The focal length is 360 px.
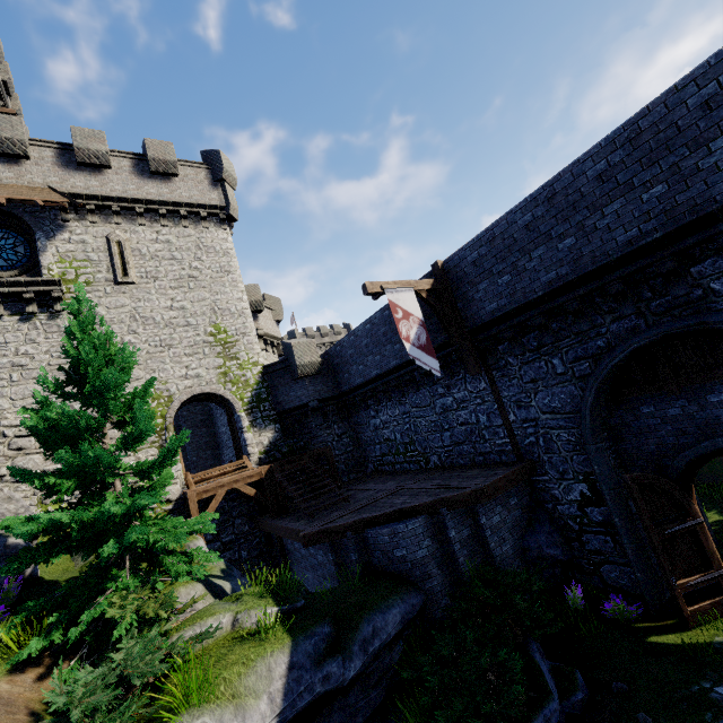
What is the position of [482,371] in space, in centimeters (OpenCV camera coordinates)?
(408, 32, 1216)

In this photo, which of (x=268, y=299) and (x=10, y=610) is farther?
(x=268, y=299)

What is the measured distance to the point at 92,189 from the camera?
56.0 feet

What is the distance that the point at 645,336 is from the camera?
8.13 m

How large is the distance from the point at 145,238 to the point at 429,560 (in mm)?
18945

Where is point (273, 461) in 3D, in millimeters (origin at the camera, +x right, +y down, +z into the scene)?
(-4250, 4853, 17547)

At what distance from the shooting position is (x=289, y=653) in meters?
6.32

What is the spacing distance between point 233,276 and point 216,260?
118 cm

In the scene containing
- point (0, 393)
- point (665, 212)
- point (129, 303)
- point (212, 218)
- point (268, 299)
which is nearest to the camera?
point (665, 212)

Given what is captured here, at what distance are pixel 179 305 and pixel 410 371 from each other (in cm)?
1190

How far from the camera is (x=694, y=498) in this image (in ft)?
29.8

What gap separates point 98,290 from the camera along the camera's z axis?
16297 millimetres

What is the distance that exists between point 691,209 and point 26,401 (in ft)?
69.0

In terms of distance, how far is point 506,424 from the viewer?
11.7 meters

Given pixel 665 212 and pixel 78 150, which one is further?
pixel 78 150

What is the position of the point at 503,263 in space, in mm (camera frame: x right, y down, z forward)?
(4097, -2823, 10445)

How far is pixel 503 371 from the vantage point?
11.6 meters

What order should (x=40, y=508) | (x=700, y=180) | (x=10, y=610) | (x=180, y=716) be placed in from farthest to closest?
1. (x=40, y=508)
2. (x=10, y=610)
3. (x=700, y=180)
4. (x=180, y=716)

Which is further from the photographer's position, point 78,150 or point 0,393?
point 78,150

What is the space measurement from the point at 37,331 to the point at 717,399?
22387mm

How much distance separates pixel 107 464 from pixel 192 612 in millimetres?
4005

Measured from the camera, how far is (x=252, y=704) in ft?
18.3

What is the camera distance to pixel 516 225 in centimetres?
994
